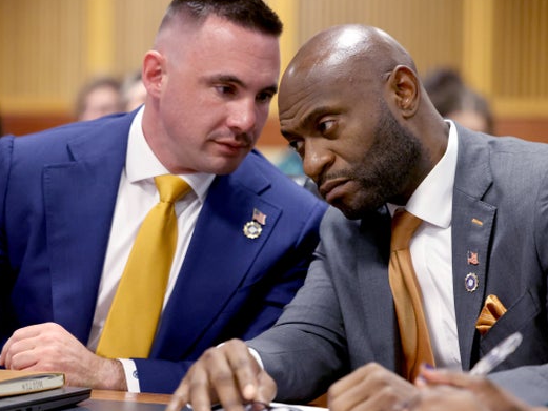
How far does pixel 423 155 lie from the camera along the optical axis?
216 cm

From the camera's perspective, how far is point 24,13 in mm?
7249

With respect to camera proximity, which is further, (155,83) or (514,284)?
(155,83)

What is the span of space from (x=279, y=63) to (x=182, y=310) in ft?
2.24

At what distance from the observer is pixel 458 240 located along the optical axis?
2.06 metres

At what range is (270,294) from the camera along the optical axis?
254 centimetres

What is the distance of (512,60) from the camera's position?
6.54 m

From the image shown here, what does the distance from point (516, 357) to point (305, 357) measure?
0.41m

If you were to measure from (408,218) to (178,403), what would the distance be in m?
0.74

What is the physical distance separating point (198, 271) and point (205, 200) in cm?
19

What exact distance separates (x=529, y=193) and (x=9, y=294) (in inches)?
52.9

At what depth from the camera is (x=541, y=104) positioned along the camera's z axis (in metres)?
6.50

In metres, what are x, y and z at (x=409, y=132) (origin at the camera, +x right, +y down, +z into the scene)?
(0.28, -0.15, 2.15)

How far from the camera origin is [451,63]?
660cm

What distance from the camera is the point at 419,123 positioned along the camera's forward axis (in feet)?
7.12

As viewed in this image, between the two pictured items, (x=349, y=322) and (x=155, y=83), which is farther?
(x=155, y=83)

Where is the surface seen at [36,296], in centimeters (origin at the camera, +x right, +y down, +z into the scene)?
(-58, 22, 254)

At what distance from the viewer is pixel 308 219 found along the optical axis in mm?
2575

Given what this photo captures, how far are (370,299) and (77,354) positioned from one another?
2.05ft

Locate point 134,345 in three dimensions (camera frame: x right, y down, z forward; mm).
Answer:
(-331, 331, 2456)

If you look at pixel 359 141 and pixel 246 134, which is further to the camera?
pixel 246 134
